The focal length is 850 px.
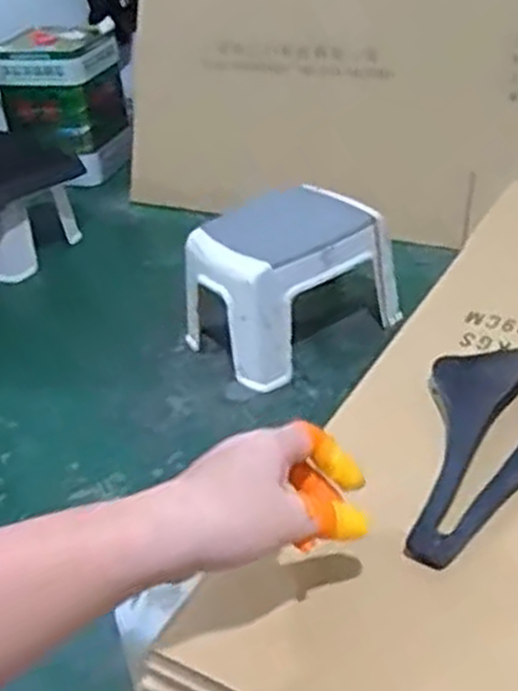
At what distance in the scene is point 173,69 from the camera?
175.2 cm

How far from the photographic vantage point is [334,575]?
51.6cm

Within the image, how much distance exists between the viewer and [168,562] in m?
0.415

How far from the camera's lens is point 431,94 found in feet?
5.213

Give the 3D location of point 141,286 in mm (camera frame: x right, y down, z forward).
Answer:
(-224, -114, 1615)

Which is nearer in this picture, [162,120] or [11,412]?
[11,412]

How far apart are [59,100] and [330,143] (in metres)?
0.614

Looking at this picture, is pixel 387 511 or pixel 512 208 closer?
pixel 387 511

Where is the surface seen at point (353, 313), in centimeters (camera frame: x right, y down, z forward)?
(16.2, -5.9, 147.8)

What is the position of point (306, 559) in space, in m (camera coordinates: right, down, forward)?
(0.029, 0.127, 0.527)

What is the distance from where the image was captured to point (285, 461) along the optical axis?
0.470 m

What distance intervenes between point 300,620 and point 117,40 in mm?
1662

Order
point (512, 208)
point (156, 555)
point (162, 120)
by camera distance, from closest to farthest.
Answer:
point (156, 555), point (512, 208), point (162, 120)

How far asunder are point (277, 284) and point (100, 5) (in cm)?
108.9

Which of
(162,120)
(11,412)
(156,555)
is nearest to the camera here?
(156,555)

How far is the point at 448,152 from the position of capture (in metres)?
1.600

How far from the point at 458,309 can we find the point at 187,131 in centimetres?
116.2

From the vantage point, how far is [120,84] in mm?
1835

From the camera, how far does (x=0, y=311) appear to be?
5.244 ft

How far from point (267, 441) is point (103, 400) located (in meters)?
0.953

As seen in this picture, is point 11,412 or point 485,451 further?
point 11,412

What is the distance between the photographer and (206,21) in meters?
1.684

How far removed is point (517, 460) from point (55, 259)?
50.83 inches
